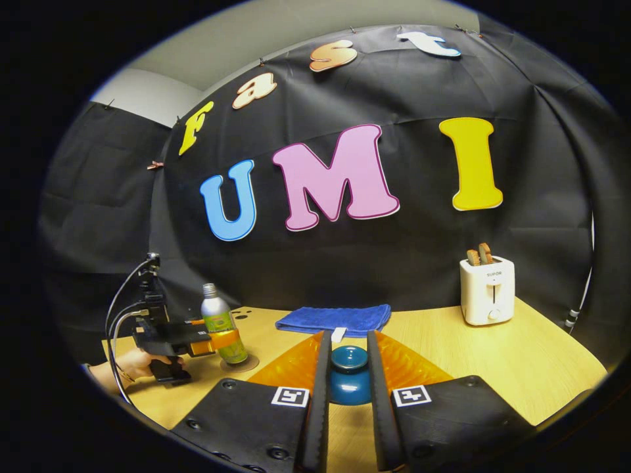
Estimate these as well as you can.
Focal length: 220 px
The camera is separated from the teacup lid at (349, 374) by 92 mm.
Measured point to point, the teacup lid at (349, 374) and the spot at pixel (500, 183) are 640 mm apart.
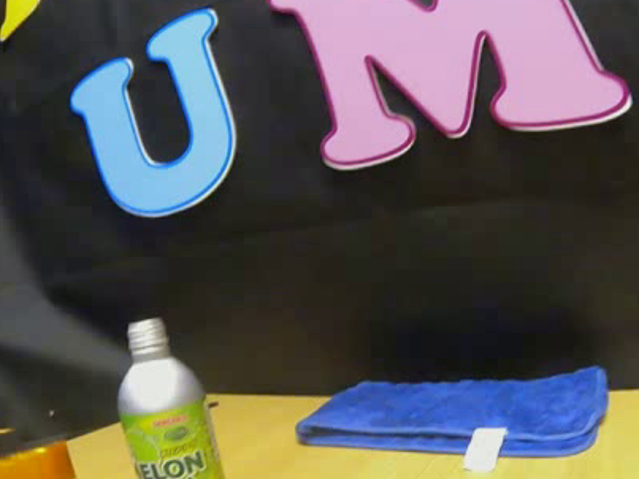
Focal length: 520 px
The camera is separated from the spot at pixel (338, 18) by 622 mm.
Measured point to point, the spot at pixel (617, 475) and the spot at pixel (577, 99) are 438 mm apart.
